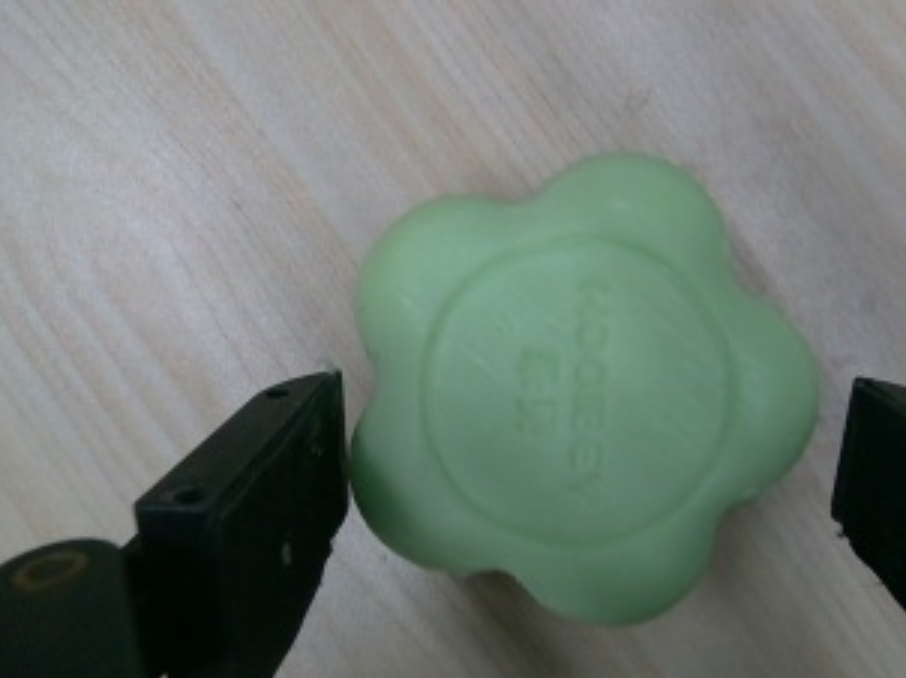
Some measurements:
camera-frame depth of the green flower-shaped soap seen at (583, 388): 80 millimeters
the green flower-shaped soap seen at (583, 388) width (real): 57 millimeters
